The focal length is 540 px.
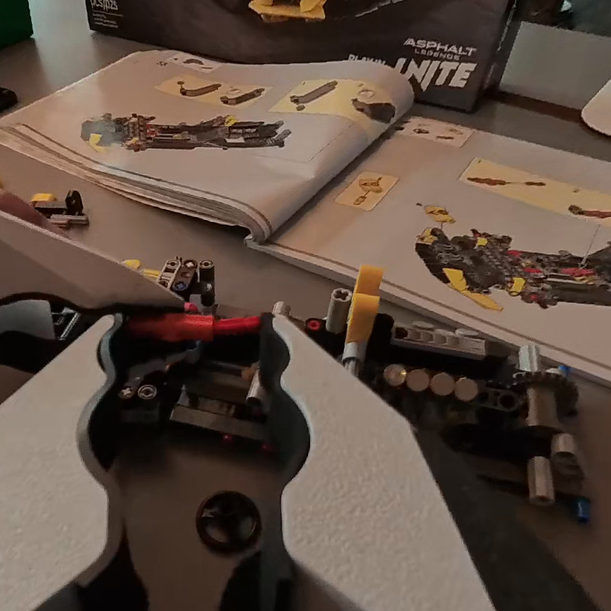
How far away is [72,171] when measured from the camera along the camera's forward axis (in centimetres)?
36.5

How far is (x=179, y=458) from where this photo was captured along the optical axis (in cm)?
20.8

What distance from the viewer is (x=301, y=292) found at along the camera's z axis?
0.29 m

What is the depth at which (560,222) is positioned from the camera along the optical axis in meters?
0.35

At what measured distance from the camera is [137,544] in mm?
179

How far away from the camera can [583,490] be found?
0.705 feet

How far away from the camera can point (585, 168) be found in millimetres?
397

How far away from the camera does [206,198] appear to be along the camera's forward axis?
0.32 m

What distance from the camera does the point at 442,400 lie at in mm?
217
